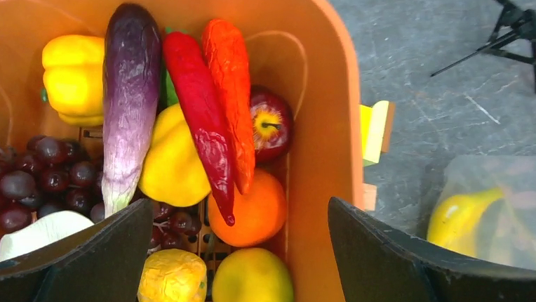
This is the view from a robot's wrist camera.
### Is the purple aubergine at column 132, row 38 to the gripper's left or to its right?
Left

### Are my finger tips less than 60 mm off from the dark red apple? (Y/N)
N

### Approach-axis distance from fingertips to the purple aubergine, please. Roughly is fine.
About 134 mm

